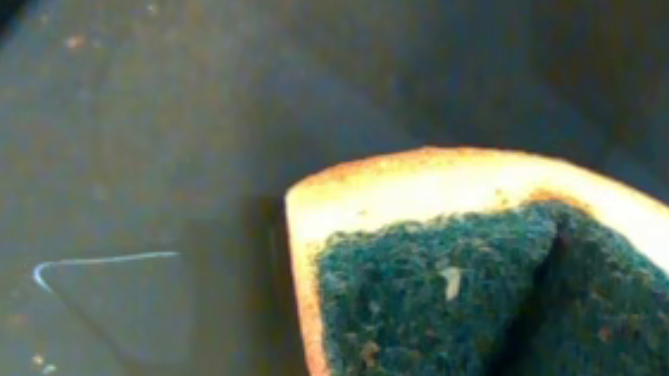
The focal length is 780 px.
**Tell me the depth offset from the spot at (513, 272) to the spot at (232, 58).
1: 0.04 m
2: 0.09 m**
2

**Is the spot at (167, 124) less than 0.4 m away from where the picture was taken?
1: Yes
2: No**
1

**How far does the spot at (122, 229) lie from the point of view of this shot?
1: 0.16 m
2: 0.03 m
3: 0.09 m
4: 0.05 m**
1

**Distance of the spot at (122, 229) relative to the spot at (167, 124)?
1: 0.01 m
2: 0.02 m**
2

